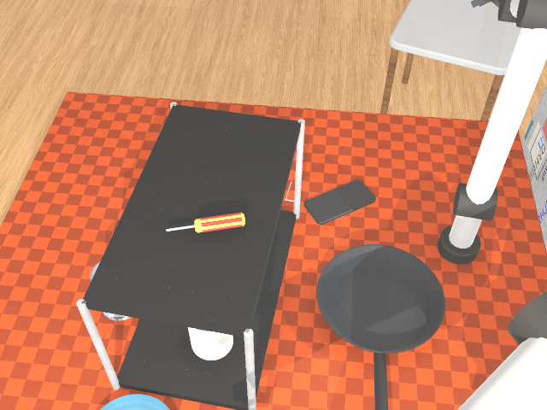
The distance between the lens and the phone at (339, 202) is 53.8 in.
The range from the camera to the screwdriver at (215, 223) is 37.7 in.
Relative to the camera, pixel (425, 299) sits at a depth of 47.5 in.
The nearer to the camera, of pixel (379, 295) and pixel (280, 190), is pixel (280, 190).
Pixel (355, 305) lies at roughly 47.2 in from the camera.
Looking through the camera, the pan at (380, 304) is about 47.3 in away.
